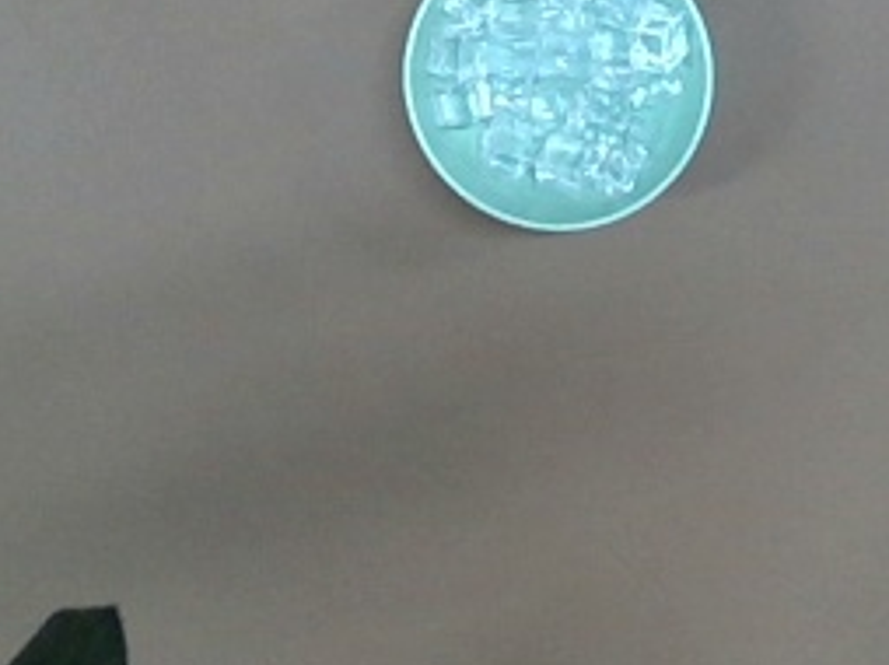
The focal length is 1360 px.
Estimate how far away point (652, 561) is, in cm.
67.1
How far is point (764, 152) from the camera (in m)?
0.643
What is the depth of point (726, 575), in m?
0.671
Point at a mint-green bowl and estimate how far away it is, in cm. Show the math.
Position in the image: (530, 204)
Edges: (404, 77), (712, 77)
Apparent size = 712 - 404 = 308 px
Physical size ≈ 13.5 cm
Depth = focal length * physical size / apparent size = 1360 * 13.5 / 308 = 59.6 cm
